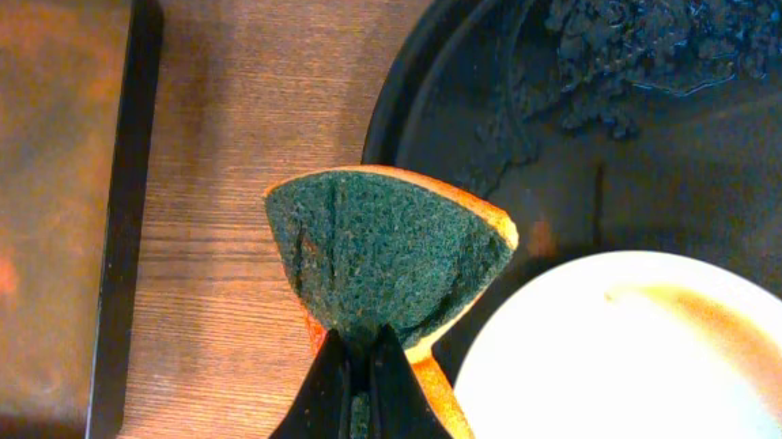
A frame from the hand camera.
Query: What's the actual width across the sponge?
Result: I'd say 3.6 cm.
Query: Determine the length of the sponge.
Result: Maybe 5.1 cm.
Query: What's the camera's distance to the sponge?
Result: Roughly 9.1 cm.
